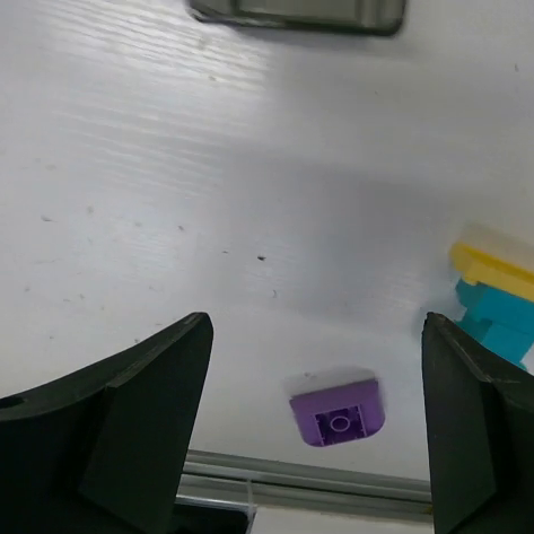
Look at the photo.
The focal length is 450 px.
- Would the fingertips overshoot the yellow plate located at column 476, row 265 if the gripper advanced 34 mm?
- Nope
- Is the small purple lego located at column 339, row 414 on the right-hand or left-hand side of the yellow plate located at column 476, row 265 in this picture?
- Left
- Tell me whether the small purple lego located at column 339, row 414 needs to go down or up in the image to reach the yellow plate located at column 476, row 265.
- Up
- Is advancing the gripper 90 mm enough to take its fingertips past the small purple lego located at column 339, row 414?
- Yep
